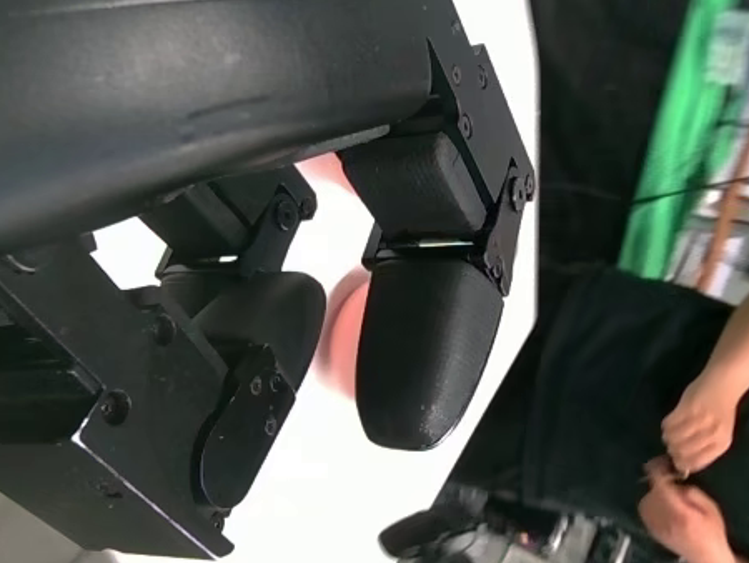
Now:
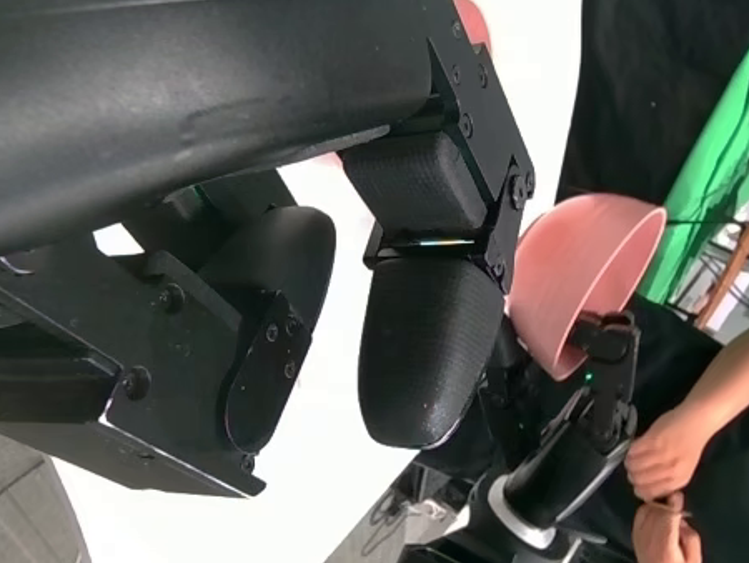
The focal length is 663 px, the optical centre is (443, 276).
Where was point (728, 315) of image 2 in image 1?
[726, 282]
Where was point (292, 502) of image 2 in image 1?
[334, 544]
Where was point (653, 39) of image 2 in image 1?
[596, 25]
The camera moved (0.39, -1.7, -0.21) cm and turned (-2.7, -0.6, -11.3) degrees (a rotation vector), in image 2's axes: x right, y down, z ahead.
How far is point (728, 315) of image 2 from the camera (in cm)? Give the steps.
Same point in image 1: (726, 282)
Lens distortion: small
Corrected for the turn = (726, 282) rotated by (2.7, 0.6, 11.3) degrees = (730, 307)
Shift in y = 307 - 315 = -8 px, too small to triangulate
Depth by eye: about 153.7 cm
